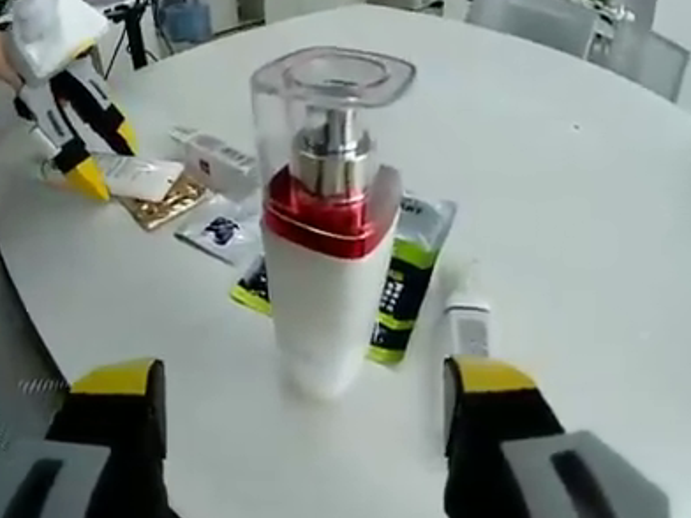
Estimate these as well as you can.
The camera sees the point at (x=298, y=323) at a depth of 5.5 inches.
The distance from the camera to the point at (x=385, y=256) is 4.9 inches.
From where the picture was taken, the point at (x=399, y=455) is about 6.8 inches away.
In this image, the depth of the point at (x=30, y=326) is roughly 7.7 inches.
